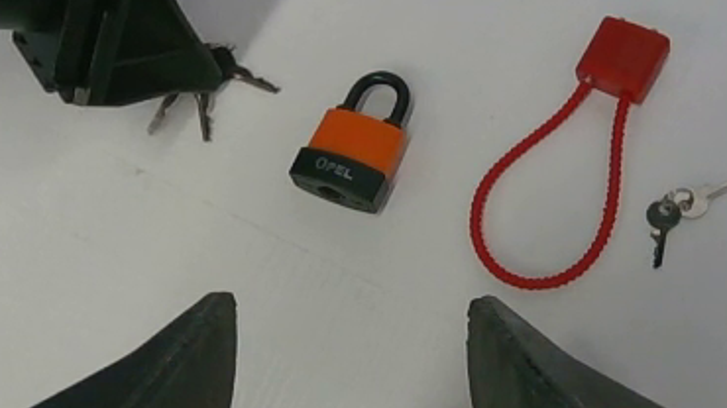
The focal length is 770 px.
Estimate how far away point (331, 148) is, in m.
0.368
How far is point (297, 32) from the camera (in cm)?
42.2
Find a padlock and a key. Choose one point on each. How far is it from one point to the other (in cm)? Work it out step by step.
Padlock: pixel (350, 161), depth: about 36.3 cm
Key: pixel (665, 214), depth: about 34.5 cm
Offset across the image: about 14.4 cm
Depth offset = 36.3 - 34.5 = 1.8 cm
Total distance = sqrt(offset across the image^2 + depth offset^2) = sqrt(14.4^2 + 1.8^2) = 14.5 cm
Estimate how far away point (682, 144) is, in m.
0.356
